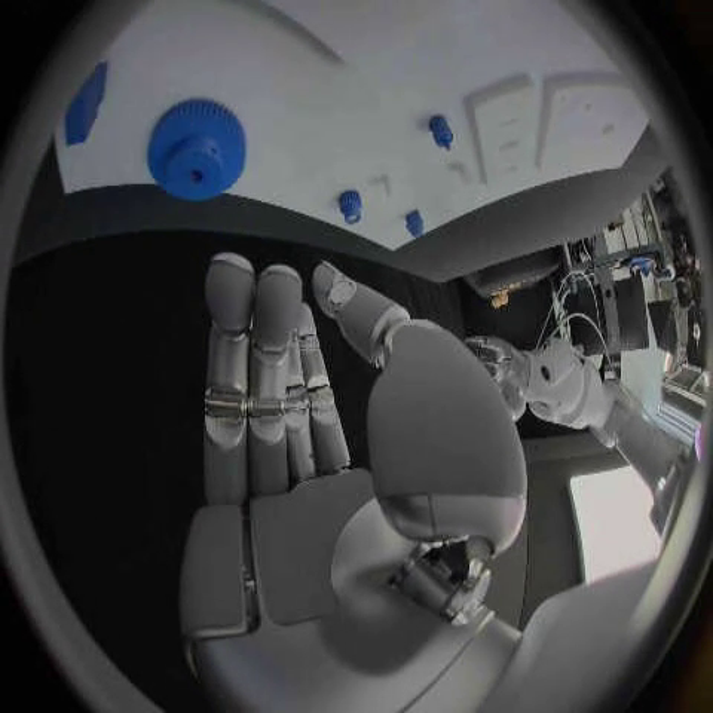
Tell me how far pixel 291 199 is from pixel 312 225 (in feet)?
0.194

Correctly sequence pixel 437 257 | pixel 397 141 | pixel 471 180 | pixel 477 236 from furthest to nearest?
pixel 437 257, pixel 477 236, pixel 471 180, pixel 397 141

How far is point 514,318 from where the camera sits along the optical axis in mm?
1963

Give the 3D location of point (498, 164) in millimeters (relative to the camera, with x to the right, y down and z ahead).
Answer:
(141, -146, 127)

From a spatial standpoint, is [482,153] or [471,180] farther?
[471,180]

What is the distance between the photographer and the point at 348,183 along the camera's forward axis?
15.4 centimetres

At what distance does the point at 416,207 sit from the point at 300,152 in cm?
14.9

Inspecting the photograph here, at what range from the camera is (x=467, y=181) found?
15.2 cm

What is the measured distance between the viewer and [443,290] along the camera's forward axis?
1.961 metres

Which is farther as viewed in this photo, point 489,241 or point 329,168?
point 489,241

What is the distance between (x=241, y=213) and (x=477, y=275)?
4.382 ft

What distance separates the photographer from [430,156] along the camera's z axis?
13.2cm

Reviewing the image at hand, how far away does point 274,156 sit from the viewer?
0.108 m

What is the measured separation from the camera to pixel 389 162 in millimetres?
136

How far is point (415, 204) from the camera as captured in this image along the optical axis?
0.652 feet

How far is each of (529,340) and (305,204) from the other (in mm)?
2786

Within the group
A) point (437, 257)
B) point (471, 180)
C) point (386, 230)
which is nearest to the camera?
point (471, 180)

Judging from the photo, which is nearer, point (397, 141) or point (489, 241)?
point (397, 141)

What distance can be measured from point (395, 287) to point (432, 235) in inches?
36.52

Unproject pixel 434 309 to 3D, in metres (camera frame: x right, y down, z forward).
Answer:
(0.736, -0.325, 1.663)

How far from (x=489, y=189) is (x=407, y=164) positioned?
0.402 ft

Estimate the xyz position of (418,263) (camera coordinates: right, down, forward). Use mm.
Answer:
(154, -169, 427)

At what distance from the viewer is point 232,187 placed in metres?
0.119
